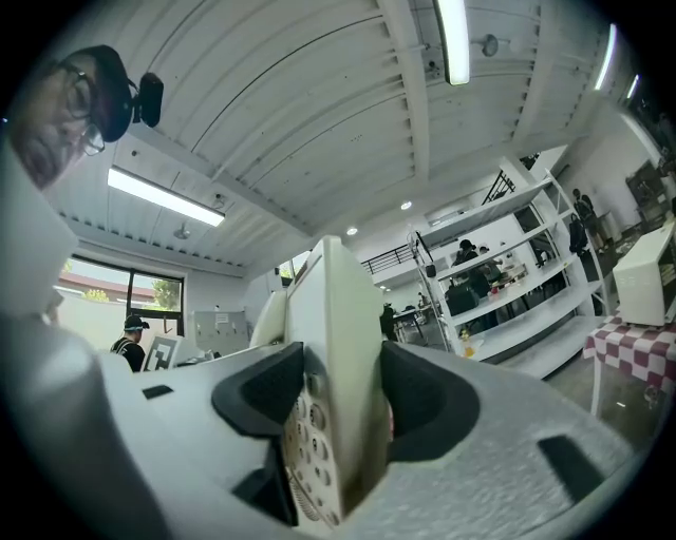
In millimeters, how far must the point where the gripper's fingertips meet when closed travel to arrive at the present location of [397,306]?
7069

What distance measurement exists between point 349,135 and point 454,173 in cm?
164.6

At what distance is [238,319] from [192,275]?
4.008 ft

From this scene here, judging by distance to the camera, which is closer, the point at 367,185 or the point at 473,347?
the point at 473,347

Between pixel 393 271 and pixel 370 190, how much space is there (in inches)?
217.54

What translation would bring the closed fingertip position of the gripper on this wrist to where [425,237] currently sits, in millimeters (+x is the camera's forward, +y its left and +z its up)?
(1383, -882, 341)

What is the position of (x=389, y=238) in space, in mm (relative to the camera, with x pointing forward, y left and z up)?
(7451, -2435, 1325)

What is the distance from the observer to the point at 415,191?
2041 millimetres

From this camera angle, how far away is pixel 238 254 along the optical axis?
282.7 centimetres

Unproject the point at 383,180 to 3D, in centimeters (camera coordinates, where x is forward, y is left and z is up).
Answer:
(206.5, -64.0, 121.6)

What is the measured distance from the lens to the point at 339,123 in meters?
1.201

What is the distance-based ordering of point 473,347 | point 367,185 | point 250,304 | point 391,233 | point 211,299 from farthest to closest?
point 391,233
point 250,304
point 211,299
point 367,185
point 473,347

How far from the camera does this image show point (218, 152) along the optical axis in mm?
1073

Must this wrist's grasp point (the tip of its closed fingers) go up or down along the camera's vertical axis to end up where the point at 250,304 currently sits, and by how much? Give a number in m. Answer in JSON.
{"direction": "down", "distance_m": 0.818}

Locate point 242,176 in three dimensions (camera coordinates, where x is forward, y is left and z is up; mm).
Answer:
(1431, 1038, 966)

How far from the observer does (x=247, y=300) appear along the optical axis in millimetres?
3288

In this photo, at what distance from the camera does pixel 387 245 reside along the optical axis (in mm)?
7468

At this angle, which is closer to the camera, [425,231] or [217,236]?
[425,231]

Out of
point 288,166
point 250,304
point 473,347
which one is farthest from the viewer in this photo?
point 250,304

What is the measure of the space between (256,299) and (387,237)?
6.258 meters

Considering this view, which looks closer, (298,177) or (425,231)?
(425,231)

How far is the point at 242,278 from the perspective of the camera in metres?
3.363

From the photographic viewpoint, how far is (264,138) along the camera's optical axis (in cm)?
114.7

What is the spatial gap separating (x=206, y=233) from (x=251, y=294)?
6.101 ft

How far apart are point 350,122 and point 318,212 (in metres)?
1.352

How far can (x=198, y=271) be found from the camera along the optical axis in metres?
2.476

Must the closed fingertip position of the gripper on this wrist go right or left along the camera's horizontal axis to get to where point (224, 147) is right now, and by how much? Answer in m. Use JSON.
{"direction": "left", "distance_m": 1.031}
